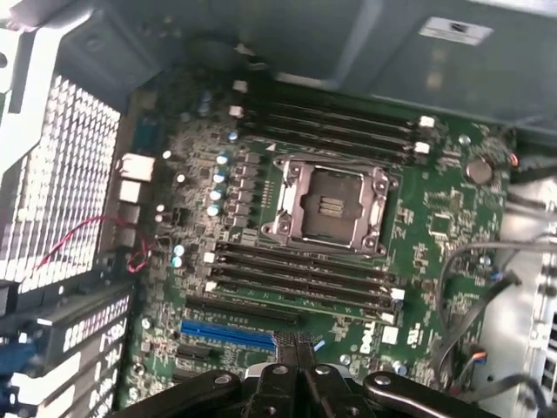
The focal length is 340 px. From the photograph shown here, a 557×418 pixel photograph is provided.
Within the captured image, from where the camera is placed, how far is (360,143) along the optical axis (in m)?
0.278

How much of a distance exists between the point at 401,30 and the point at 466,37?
3.3 centimetres

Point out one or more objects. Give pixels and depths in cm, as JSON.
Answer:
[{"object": "processor socket", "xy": [330, 207], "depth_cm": 27.9}]

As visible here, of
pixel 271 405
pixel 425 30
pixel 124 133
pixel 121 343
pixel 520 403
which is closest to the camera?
pixel 271 405

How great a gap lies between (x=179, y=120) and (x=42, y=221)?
0.449ft

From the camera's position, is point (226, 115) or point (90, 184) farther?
point (226, 115)

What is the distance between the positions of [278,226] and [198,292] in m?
0.084

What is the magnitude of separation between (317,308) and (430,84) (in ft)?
0.618

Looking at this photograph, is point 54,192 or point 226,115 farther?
point 226,115

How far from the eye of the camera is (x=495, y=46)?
0.178 m

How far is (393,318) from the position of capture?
0.912ft

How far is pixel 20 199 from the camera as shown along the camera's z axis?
0.522 feet

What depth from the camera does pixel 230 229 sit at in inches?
11.03

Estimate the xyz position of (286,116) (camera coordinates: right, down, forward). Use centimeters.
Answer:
(0.7, -7.9, 28.0)

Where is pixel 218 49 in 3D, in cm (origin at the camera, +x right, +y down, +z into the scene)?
(-4.1, -11.5, 23.9)

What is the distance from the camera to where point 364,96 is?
0.275 m

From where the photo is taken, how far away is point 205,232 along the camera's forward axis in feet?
0.918

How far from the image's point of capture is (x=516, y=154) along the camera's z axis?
0.960 ft
